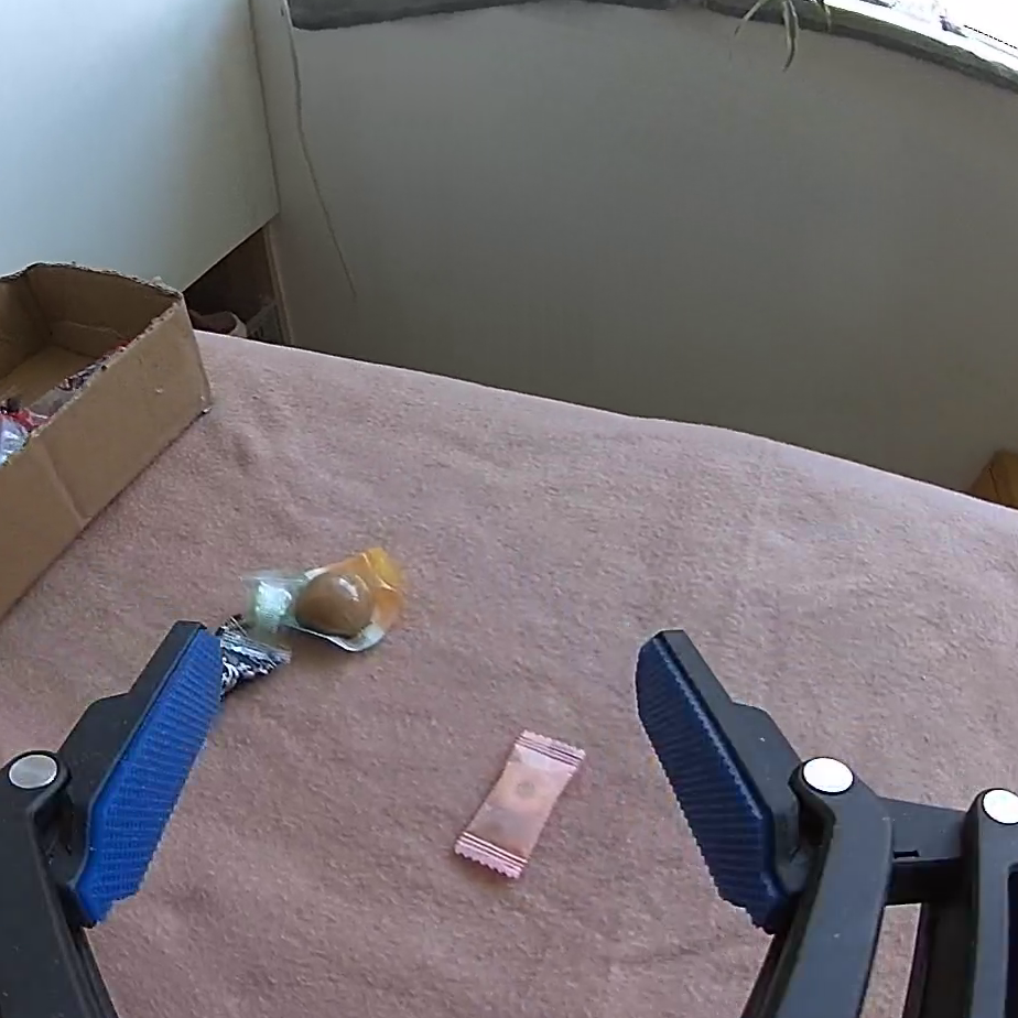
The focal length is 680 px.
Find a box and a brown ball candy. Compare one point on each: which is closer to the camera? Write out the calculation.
Box: pixel (42, 322), depth ≈ 38.5 cm
Brown ball candy: pixel (336, 606), depth ≈ 23.8 cm
Compare the depths: 23.8 < 38.5
Answer: brown ball candy
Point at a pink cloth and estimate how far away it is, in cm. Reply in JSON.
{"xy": [348, 1008], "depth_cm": 14.6}
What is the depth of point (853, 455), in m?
0.707
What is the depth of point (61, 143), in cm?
48.1
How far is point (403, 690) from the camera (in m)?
0.227
